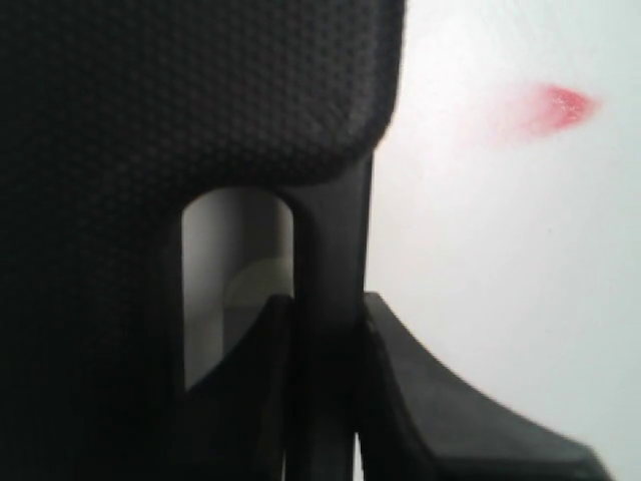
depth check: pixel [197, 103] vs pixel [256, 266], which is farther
Between pixel [197, 103] and pixel [256, 266], the greater distance from the camera belongs to pixel [256, 266].
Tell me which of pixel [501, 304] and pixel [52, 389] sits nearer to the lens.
In this photo, of pixel [501, 304] and pixel [52, 389], the one closer to the camera is pixel [52, 389].
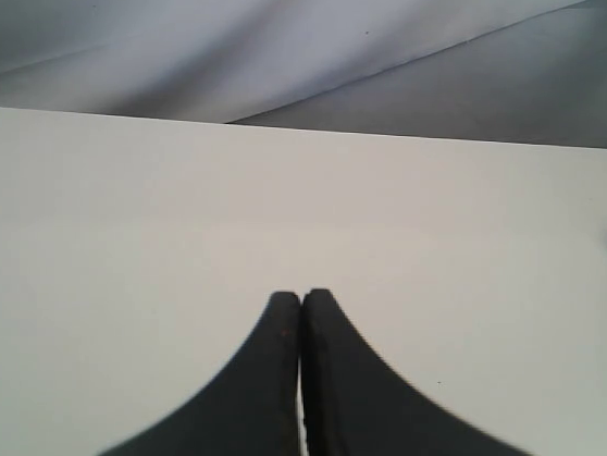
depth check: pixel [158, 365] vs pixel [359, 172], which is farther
Between pixel [158, 365] and pixel [359, 172], the greater distance from the camera belongs to pixel [359, 172].
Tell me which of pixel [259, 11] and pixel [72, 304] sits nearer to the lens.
In this photo, of pixel [259, 11] and pixel [72, 304], the one closer to the camera is pixel [72, 304].
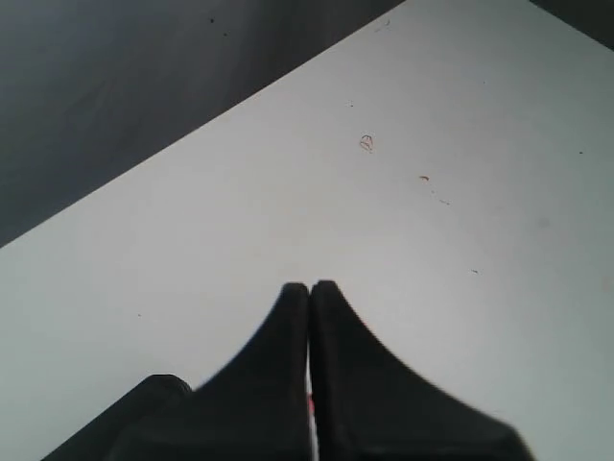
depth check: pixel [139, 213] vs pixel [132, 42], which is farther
Between pixel [139, 213] and pixel [132, 42], the greater distance from the camera belongs to pixel [132, 42].
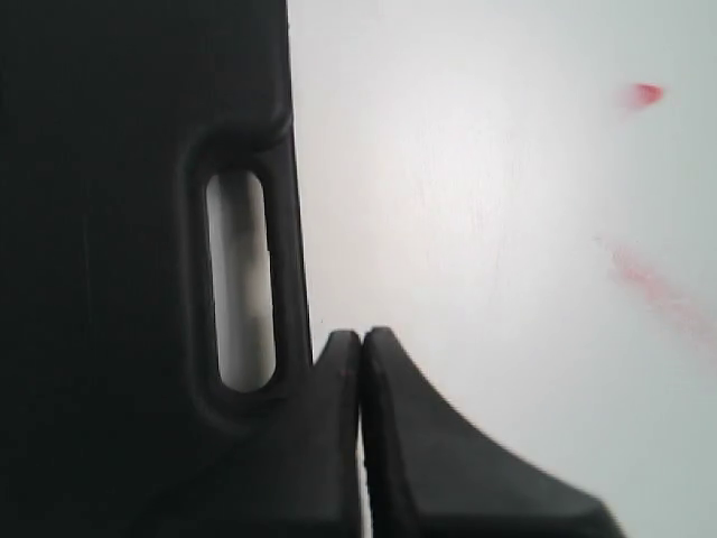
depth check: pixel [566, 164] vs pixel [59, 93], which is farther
Between pixel [566, 164] and pixel [59, 93], the greater distance from the camera belongs to pixel [566, 164].
